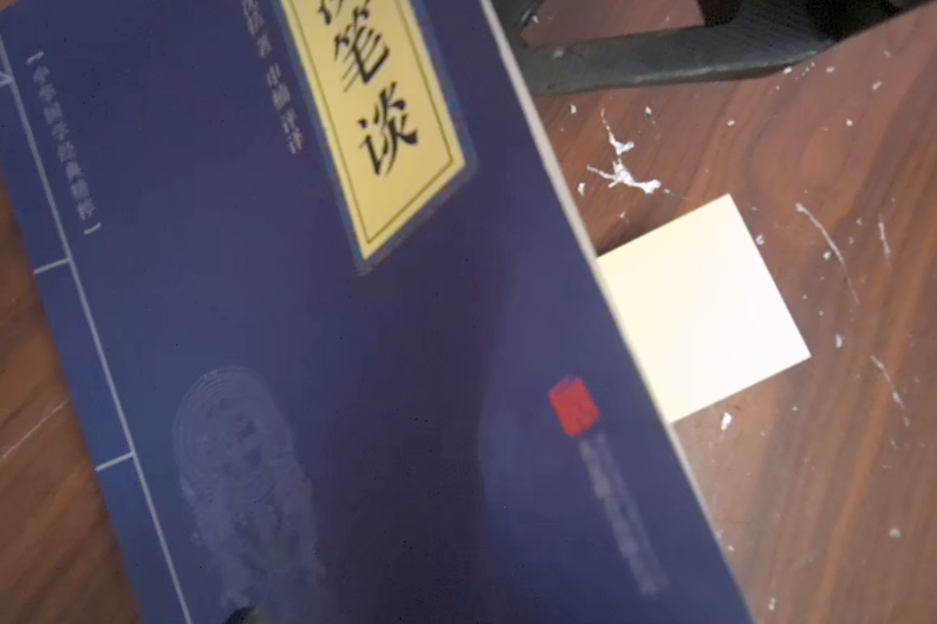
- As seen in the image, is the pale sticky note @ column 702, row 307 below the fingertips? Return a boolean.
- False
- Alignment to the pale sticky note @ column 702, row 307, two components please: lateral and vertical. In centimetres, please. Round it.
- Right by 8 centimetres / up by 0 centimetres
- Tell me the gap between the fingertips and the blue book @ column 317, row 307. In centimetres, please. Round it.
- 6 centimetres
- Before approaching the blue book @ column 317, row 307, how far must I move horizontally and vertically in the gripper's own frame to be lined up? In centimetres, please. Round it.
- Left by 3 centimetres / up by 3 centimetres
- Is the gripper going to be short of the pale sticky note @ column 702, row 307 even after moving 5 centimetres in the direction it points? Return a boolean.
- True
